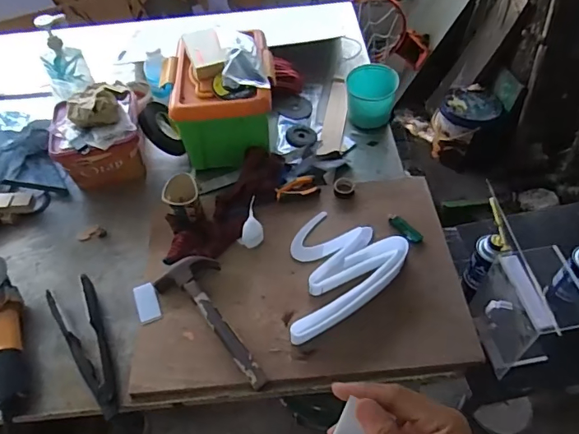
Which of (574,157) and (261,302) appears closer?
(261,302)

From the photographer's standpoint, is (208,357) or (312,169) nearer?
(208,357)

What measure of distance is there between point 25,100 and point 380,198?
3.263 ft

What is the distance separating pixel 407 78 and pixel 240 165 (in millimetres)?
1213

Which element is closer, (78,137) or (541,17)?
(78,137)

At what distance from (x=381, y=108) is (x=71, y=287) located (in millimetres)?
779

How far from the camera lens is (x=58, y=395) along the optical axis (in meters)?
0.83

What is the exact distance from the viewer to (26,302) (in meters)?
0.92

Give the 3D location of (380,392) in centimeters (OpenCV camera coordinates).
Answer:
(7.0, 13.6, 36.7)

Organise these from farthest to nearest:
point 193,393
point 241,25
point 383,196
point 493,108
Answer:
point 493,108, point 241,25, point 383,196, point 193,393

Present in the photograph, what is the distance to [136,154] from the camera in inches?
42.24

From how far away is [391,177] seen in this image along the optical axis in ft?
3.54

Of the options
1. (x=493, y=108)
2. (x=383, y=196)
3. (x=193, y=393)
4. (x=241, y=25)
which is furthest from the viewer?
(x=493, y=108)

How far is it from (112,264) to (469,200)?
130.2 centimetres

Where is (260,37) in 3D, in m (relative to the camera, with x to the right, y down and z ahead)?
(-0.068, -0.419, 1.107)

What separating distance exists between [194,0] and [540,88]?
1.47 meters

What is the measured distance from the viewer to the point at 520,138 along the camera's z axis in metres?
1.74

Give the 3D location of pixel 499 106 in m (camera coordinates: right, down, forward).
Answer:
(0.765, -0.403, 1.729)

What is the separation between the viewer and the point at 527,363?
95.5 centimetres

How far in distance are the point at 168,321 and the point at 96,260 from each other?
240 mm

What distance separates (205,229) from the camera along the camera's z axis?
0.96 metres

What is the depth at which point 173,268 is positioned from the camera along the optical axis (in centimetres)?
88.4

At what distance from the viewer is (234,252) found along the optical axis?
94.8 centimetres
